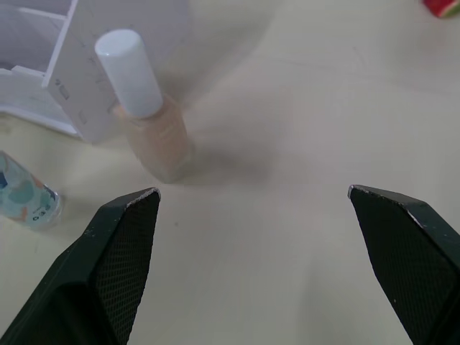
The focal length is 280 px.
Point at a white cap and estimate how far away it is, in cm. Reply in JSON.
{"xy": [120, 48], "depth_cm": 14.2}
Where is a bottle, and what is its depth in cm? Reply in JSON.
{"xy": [149, 116], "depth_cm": 17.4}
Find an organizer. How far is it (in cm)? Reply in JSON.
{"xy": [54, 85], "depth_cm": 19.6}
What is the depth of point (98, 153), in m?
0.234
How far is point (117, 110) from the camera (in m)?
0.181
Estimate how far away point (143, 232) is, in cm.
8.3
